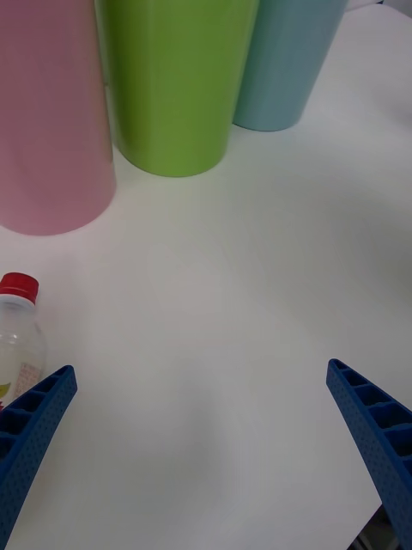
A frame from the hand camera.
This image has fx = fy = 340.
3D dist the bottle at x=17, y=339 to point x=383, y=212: 17 in
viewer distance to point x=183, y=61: 12 in
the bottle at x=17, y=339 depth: 10 in
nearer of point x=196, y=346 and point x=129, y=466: point x=129, y=466
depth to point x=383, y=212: 17 in
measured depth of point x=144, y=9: 11 in
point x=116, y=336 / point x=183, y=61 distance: 10 in
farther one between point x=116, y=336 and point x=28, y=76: point x=116, y=336
